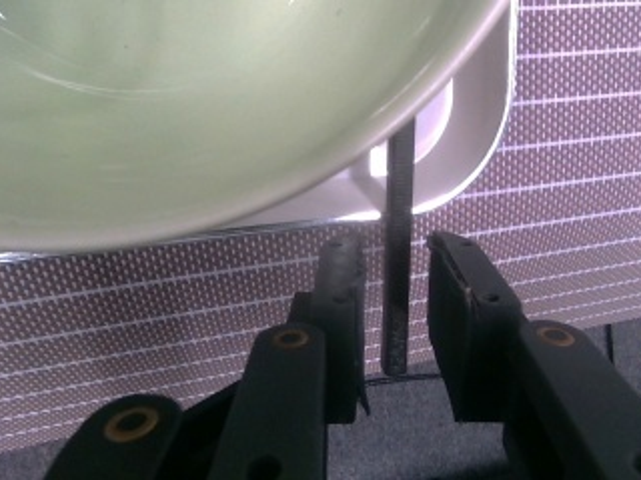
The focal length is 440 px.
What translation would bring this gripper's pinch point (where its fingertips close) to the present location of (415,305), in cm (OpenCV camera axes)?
(1.4, 1.5, 3.2)

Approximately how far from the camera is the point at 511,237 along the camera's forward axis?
137 millimetres

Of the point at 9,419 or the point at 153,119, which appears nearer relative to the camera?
the point at 153,119

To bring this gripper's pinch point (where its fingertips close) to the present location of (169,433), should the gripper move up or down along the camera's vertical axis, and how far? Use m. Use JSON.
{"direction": "down", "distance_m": 0.017}

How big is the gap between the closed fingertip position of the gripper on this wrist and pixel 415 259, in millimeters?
19

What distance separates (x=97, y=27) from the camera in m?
0.09

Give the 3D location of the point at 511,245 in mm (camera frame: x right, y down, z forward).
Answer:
(63, 2, 139)

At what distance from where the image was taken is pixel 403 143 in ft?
0.29

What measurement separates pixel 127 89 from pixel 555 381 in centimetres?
9.6

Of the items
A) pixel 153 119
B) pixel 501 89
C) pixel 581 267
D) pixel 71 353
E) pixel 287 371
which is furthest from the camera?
pixel 581 267

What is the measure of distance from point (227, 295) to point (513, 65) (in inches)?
3.89

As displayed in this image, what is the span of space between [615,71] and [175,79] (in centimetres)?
12.5

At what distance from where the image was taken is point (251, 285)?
0.13 m

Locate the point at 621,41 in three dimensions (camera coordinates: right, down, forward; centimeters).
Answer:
(9.0, -6.0, 12.2)

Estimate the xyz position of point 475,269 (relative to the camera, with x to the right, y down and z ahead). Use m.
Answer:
(0.030, 0.006, 0.083)

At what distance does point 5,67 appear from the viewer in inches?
3.39

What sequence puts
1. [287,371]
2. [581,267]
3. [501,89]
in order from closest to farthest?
[287,371], [501,89], [581,267]

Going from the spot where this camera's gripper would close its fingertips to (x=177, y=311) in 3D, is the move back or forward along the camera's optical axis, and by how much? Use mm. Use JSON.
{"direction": "forward", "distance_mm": 19}

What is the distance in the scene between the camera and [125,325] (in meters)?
0.13

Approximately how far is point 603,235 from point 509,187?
0.05 m

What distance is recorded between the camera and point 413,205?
9.3cm

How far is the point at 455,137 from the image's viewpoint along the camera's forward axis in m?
0.12

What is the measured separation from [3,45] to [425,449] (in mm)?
1097

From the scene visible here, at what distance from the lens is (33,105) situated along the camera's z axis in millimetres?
82

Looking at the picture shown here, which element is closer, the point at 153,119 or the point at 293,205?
the point at 153,119

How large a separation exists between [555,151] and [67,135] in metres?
0.13

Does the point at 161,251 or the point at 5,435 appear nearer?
the point at 161,251
